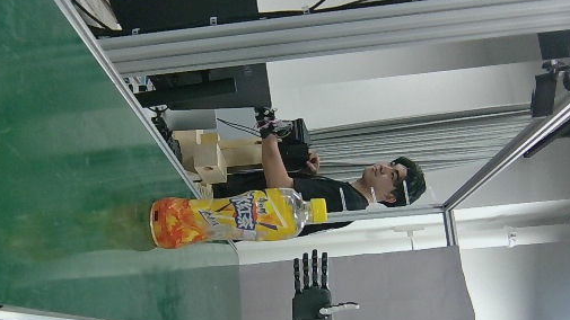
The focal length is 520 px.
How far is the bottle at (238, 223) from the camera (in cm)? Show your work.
True size ≈ 5.7 cm
Edges: (236, 196), (240, 239)
Size in the image = sqrt((240 - 236)^2 + (239 - 196)^2) = 43 px
Distance = focal length * true size / size in the image = 520 * 5.7 / 43 = 68.9 cm
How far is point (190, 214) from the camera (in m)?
0.66
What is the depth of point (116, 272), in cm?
50.5
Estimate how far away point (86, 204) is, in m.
0.44
